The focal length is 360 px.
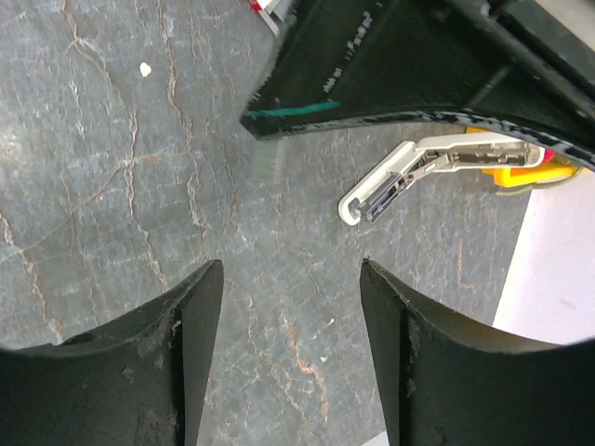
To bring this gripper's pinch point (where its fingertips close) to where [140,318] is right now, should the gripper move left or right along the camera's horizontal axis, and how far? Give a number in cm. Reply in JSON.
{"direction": "left", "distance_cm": 3.6}

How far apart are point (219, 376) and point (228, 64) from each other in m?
0.259

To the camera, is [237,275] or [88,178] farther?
[237,275]

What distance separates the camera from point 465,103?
102 mm

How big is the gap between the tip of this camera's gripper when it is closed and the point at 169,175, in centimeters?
13.6

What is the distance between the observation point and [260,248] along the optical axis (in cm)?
30.5

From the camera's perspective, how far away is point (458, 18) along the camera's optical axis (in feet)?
0.306

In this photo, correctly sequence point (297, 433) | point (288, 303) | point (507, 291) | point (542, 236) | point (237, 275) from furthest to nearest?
point (507, 291)
point (542, 236)
point (297, 433)
point (288, 303)
point (237, 275)

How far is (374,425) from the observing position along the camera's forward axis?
1.673 feet

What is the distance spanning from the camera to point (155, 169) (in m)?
0.239

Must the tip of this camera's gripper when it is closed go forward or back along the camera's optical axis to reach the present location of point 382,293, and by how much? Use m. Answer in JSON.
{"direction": "back", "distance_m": 0.039}

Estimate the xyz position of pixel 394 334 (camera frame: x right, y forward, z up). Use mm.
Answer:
(27, 99, -30)

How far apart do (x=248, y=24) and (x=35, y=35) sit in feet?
0.402

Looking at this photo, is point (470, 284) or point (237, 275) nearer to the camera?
point (237, 275)

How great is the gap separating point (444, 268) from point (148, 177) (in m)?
0.391

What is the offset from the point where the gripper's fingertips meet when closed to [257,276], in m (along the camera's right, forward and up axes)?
(-0.030, 0.163, -0.027)

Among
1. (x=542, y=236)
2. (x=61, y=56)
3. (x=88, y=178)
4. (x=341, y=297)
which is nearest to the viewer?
(x=61, y=56)

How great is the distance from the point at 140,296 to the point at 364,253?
22.0cm

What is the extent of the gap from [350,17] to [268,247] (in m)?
0.219

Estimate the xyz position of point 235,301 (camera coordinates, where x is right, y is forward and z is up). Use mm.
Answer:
(-51, 308, -66)

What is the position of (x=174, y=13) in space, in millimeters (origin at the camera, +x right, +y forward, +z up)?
(-73, 216, 126)

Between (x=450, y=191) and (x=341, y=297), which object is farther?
(x=450, y=191)

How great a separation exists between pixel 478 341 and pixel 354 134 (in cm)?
27.4

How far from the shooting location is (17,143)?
7.65 inches

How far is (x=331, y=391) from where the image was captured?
0.427 meters

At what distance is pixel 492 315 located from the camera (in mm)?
616

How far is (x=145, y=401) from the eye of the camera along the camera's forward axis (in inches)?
2.76
